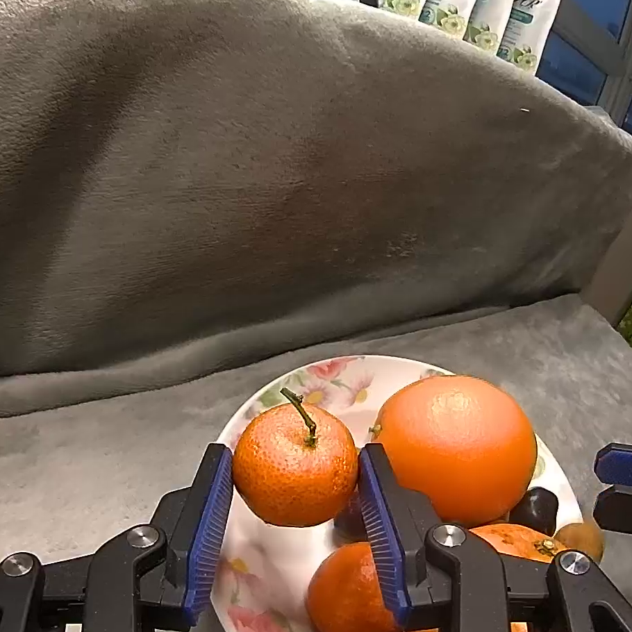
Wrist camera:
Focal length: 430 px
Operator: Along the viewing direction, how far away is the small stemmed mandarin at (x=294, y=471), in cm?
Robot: 10.6 cm
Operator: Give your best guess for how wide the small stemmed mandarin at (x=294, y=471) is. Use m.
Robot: 0.036 m
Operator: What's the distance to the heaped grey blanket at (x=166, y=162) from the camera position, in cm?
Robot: 14.8 cm
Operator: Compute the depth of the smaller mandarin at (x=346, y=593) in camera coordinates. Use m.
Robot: 0.122 m
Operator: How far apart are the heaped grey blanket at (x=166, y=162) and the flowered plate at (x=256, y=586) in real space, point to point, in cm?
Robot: 15.9 cm
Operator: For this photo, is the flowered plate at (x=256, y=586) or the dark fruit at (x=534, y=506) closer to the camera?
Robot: the flowered plate
